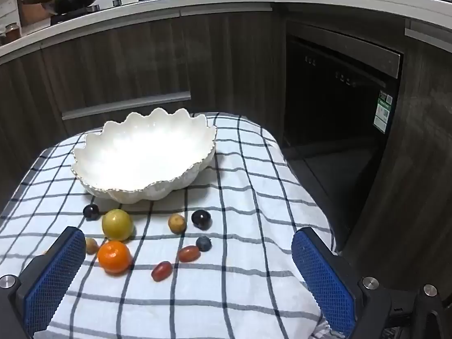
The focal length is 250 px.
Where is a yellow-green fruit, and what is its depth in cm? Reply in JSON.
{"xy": [116, 224], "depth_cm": 33.7}
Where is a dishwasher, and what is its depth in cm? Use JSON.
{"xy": [340, 100], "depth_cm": 57.9}
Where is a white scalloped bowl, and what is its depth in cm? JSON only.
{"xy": [144, 153], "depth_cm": 54.9}
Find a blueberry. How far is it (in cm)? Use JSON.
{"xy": [204, 242], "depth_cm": 32.1}
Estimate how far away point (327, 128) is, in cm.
68.5
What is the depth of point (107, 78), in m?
0.949
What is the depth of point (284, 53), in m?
0.886
